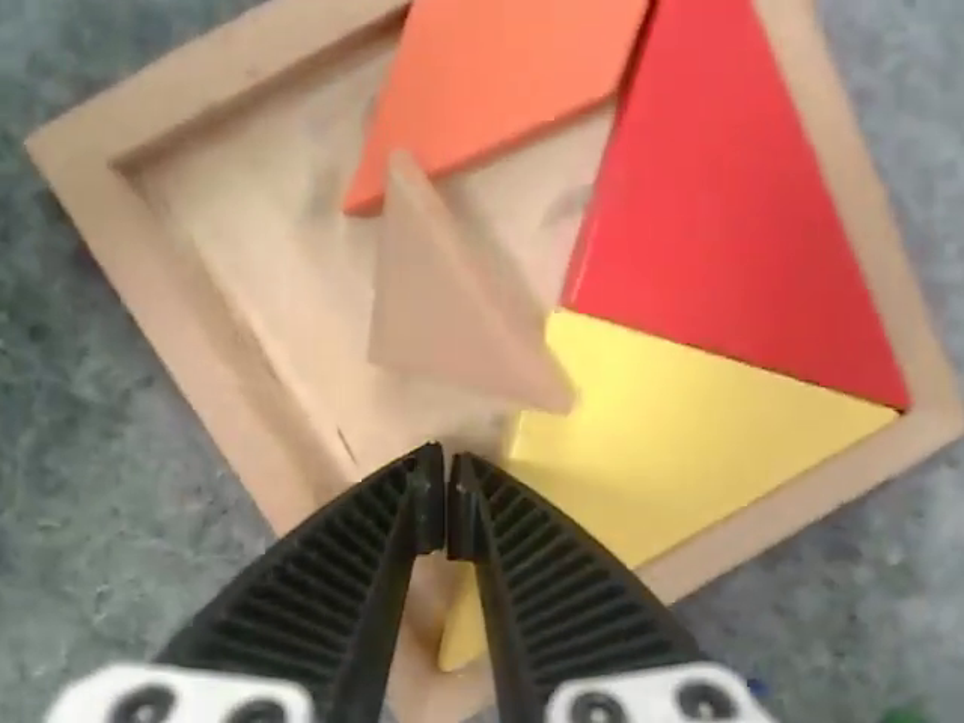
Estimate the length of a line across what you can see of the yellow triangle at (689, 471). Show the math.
Physical size ≈ 3.9 cm
Edge pixels: (665, 552), (724, 357)
Size in pixels = √((724 - 665)² + (552 - 357)²) = 204 px
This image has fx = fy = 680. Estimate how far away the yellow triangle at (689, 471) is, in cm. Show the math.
Distance = focal length · physical size / size in pixels = 680 · 3.9 / 204 = 13.0 cm
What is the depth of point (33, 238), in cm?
12.0
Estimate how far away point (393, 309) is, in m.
0.123
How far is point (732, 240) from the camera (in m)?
0.120
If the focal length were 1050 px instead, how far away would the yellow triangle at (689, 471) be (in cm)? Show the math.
Distance = focal length · physical size / size in pixels = 1050 · 3.9 / 204 = 20.1 cm
